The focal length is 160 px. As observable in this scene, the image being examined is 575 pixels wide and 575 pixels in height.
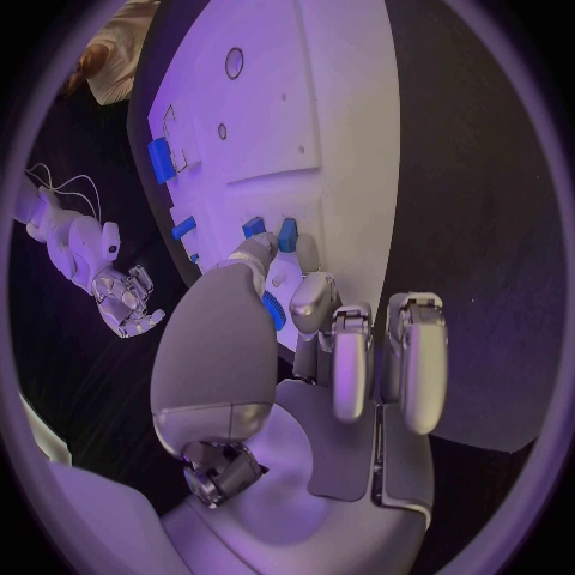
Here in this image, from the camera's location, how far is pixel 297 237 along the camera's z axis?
0.130 metres

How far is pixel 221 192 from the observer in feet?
0.554

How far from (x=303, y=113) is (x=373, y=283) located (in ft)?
0.375

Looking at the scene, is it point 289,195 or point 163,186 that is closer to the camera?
point 289,195

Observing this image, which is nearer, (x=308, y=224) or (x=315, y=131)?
(x=315, y=131)

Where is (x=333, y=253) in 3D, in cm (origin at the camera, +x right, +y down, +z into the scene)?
(3.6, -2.3, 13.1)

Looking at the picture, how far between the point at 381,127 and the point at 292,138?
58mm

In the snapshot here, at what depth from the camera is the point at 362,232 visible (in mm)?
110

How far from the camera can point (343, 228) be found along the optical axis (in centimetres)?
11.5

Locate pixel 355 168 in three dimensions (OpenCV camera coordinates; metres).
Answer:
(0.042, -0.062, 0.090)

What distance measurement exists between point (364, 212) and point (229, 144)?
0.417ft

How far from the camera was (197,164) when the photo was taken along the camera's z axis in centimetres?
16.6

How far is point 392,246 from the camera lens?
0.345ft

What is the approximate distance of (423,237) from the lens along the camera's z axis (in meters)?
0.087

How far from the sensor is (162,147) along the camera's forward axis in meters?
0.168

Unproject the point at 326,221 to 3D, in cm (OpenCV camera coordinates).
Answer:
(2.8, -4.1, 11.9)

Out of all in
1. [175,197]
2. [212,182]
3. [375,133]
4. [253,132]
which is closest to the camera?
[375,133]

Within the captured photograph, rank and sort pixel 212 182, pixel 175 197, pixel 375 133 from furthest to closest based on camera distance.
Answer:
pixel 175 197
pixel 212 182
pixel 375 133

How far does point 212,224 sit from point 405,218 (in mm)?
228

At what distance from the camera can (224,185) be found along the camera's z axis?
0.160 meters

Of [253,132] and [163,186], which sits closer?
[253,132]

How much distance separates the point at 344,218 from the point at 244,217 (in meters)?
0.101

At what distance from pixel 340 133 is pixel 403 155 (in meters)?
0.040
